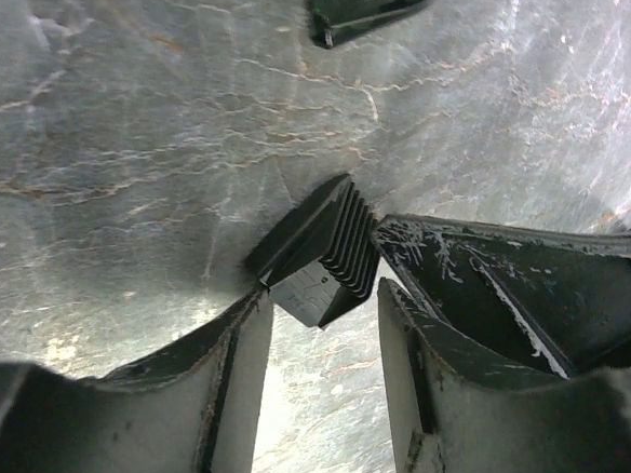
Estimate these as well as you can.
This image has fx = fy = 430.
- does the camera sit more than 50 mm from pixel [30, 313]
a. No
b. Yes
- b
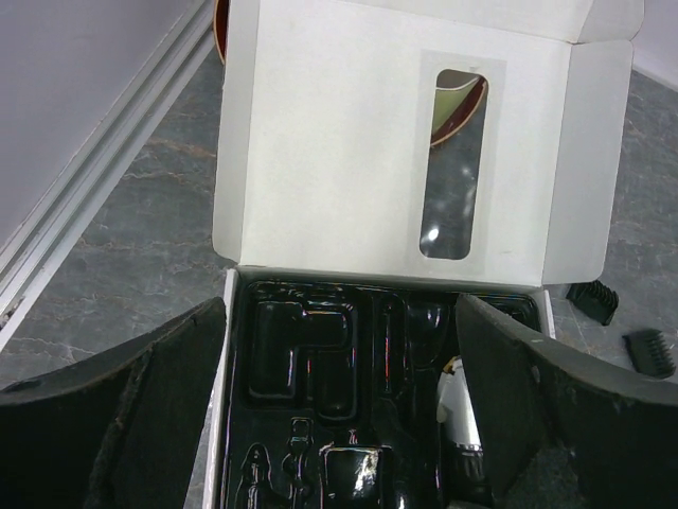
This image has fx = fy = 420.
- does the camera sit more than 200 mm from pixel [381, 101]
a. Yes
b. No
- a
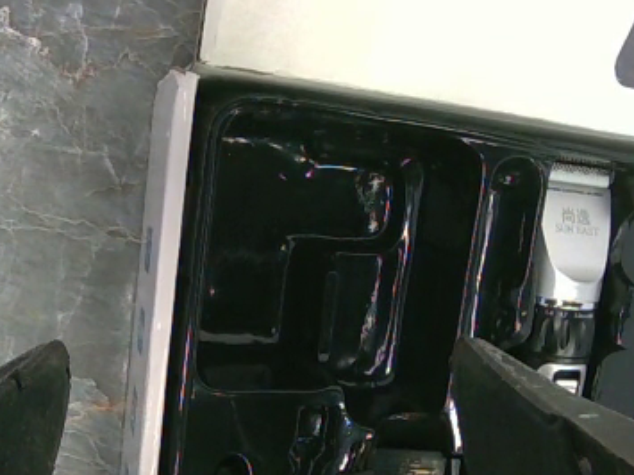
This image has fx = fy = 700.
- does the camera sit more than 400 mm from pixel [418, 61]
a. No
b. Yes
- a
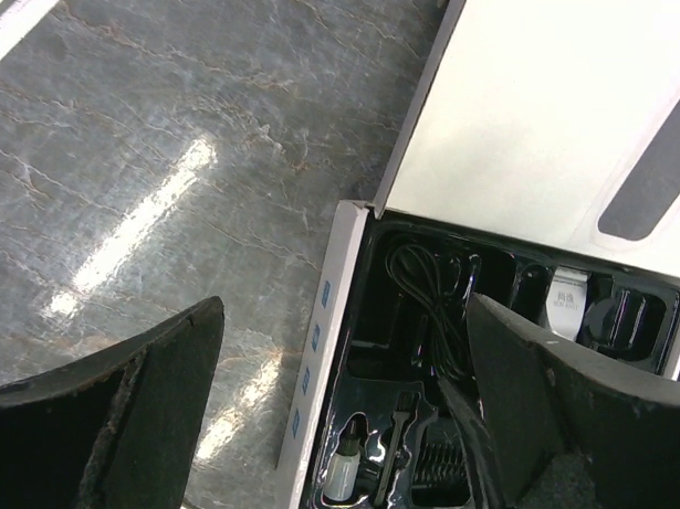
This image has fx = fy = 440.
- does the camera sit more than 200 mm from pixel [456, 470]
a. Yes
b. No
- a
